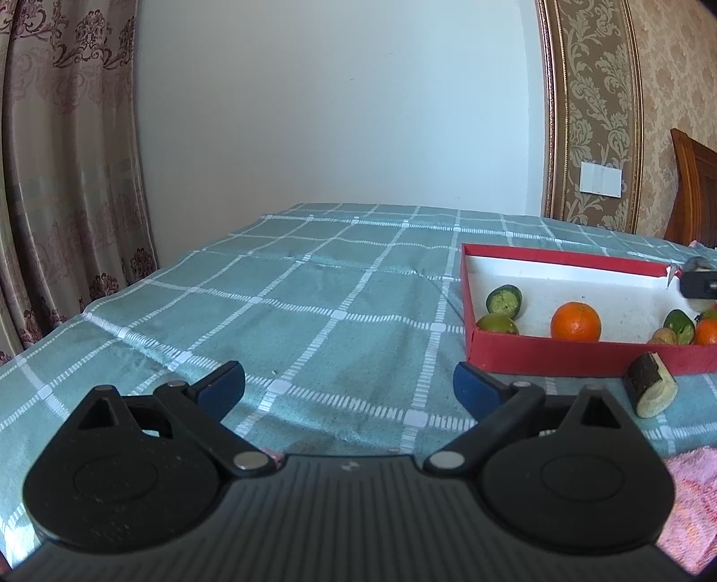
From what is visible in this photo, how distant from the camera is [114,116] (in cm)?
76.0

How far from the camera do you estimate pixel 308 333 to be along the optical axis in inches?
10.62

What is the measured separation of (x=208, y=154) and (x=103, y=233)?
1.296ft

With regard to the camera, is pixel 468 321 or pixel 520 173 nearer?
pixel 468 321

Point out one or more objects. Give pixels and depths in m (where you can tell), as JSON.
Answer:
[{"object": "tray", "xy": [560, 353], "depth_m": 0.187}, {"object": "green checked tablecloth", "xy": [313, 305], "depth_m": 0.314}, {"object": "curtain", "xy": [66, 179]}, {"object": "pink towel", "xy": [690, 501]}]

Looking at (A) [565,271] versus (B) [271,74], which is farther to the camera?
(B) [271,74]

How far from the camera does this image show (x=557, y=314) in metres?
0.218

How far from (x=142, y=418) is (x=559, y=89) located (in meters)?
1.019

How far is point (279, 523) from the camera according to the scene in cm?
4.3

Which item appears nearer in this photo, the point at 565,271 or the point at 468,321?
the point at 468,321

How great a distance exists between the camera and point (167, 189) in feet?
3.019

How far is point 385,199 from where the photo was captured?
0.908 metres

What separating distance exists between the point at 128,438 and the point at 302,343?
0.651ft

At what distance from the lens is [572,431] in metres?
0.061

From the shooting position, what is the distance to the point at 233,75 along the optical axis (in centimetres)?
78.2

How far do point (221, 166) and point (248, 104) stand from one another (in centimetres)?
20.1

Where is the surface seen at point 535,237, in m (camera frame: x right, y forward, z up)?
(0.310, 0.492, 0.075)

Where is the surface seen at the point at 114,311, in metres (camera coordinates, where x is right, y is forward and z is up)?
(-0.258, 0.300, -0.031)
